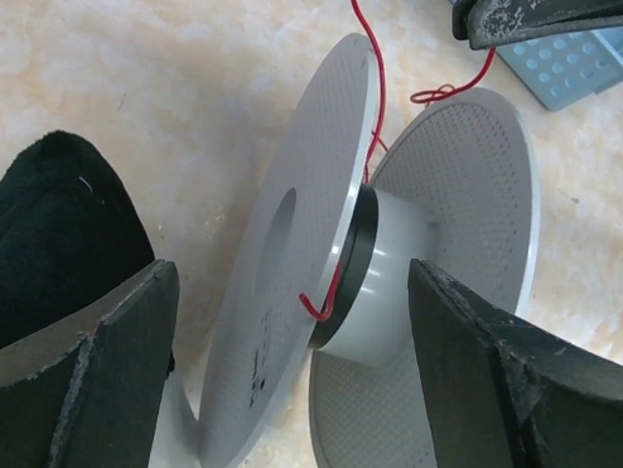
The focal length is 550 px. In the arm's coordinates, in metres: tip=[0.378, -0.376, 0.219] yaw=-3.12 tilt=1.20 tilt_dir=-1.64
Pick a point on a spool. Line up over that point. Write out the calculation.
Spool: at (455, 179)
Where the gripper would land: (251, 308)
Error right in the image ≈ 0.085 m
Error up in the image ≈ 0.057 m
Image right, in the arm's axes = (cos(yaw), sin(yaw)) = (cos(-3.12), sin(-3.12)) = (-1.000, -0.022)
Image up, in the arm's axes = (-sin(yaw), cos(yaw)) = (0.022, -1.000)
Move = error right * image right + error up * image up = 0.085 * (-1.000, -0.022) + 0.057 * (0.022, -1.000) = (-0.084, -0.059) m
New position = tip + move = (0.378, -0.376) + (-0.084, -0.059) = (0.294, -0.435) m
Length of the move = sqrt((-0.084)^2 + (-0.059)^2) = 0.103 m
Lined up already (within 0.02 m)? 0.103 >= 0.02, so no
